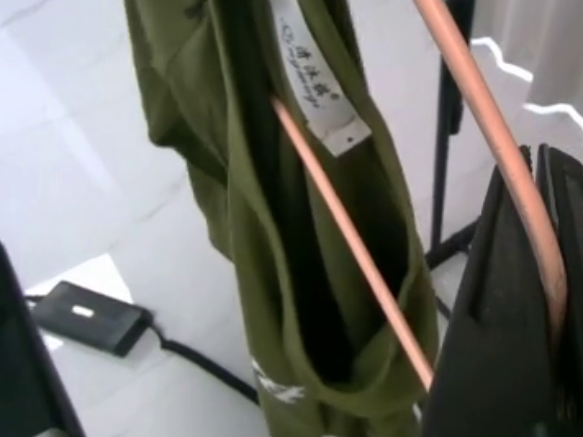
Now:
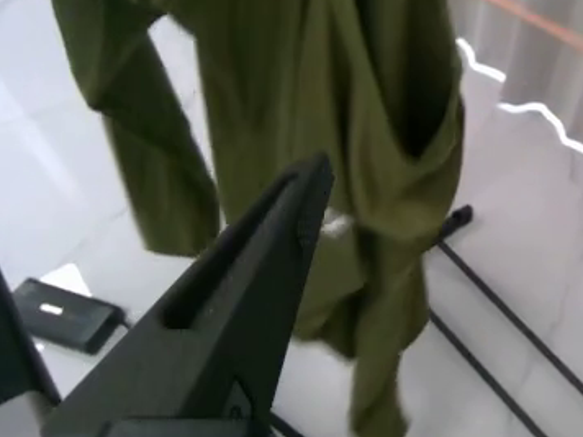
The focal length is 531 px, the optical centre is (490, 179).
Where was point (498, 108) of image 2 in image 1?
[525, 109]
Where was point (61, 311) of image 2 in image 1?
[92, 314]
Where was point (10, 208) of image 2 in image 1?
[45, 208]
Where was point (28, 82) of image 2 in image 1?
[63, 83]
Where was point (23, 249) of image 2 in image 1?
[57, 249]
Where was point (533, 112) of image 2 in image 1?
[560, 113]
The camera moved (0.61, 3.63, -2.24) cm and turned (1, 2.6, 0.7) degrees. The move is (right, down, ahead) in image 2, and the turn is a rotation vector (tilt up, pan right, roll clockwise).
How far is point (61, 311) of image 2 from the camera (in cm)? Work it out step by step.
Same point in image 1: (92, 314)
Lens distortion: too large to triangulate
Depth ≈ 105.6 cm
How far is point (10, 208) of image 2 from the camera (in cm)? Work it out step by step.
Same point in image 1: (45, 208)
Lens distortion: too large to triangulate
Depth ≈ 122.5 cm
